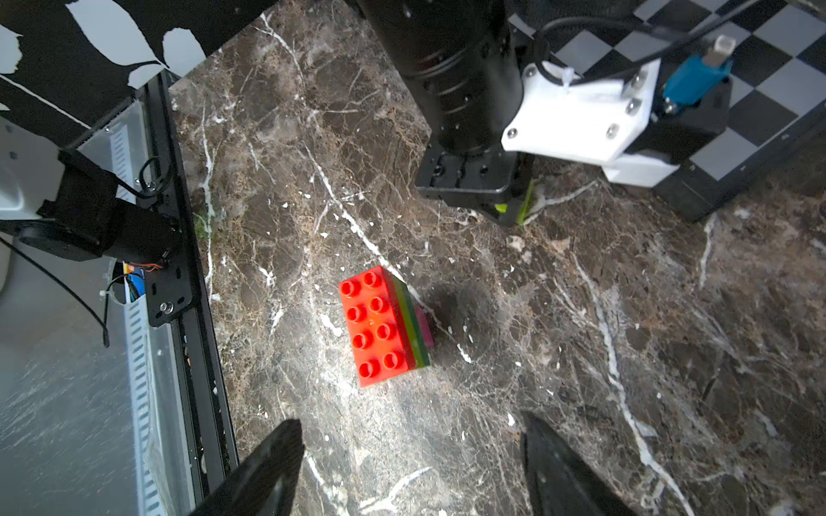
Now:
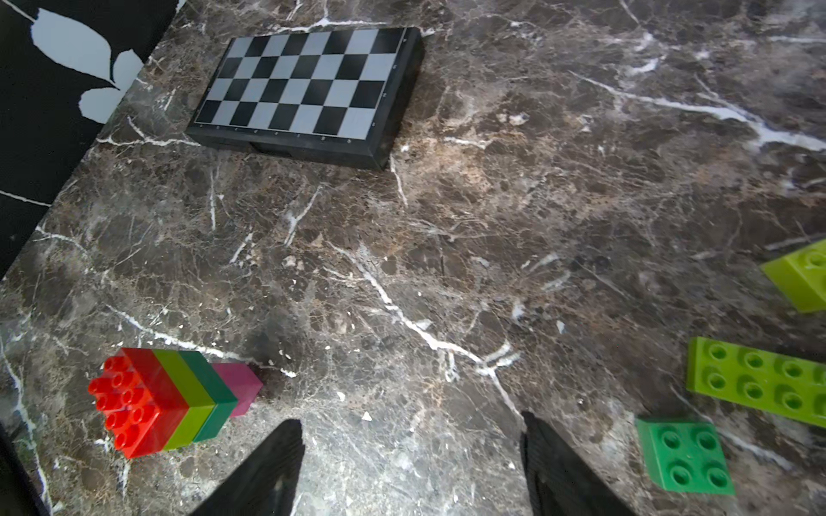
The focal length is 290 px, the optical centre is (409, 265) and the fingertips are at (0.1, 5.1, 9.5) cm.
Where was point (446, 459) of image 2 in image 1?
out of view
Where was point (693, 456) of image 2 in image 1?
out of view
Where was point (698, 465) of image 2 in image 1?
out of view
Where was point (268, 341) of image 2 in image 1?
[455, 306]
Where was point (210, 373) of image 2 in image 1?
[413, 318]
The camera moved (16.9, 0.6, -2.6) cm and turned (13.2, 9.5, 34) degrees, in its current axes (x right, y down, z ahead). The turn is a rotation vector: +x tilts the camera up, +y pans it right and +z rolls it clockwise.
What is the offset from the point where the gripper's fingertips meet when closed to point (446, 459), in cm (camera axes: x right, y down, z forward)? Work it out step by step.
Match in image 1: out of view, so can't triangulate
Depth ≈ 21.1 cm
Right of the camera ≈ 2.8 cm
Down from the camera ≈ 13.2 cm
From the fingertips = (right, down, depth) - fingertips = (2.8, 13.2, 21.1) - (0.1, 5.1, 9.5) = (2.7, 8.1, 11.6) cm
Between the fingers? no
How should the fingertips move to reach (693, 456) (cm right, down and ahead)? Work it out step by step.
Match in image 1: out of view, so can't triangulate
Depth ≈ 16.0 cm
Right of the camera ≈ 15.8 cm
Down from the camera ≈ 9.8 cm
From the fingertips = (right, down, depth) - fingertips = (15.8, 9.8, 16.0) - (0.1, 5.1, 9.5) = (15.7, 4.7, 6.5) cm
Between the fingers? no
